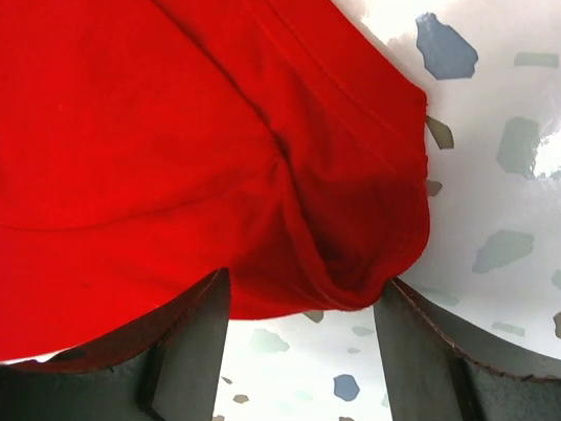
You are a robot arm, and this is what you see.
- depth of point 114,19
Roughly is fine.
- 14 cm.
- Distance of point 193,85 from camera < 9 cm? (Y/N)
- N.
- Tell me how far into the scene point 339,128 sits, measured from the camera. Roughly is fine.
- 13 cm.
- How much distance separates the camera from point 441,333? Roughly is fine.
- 8 cm.
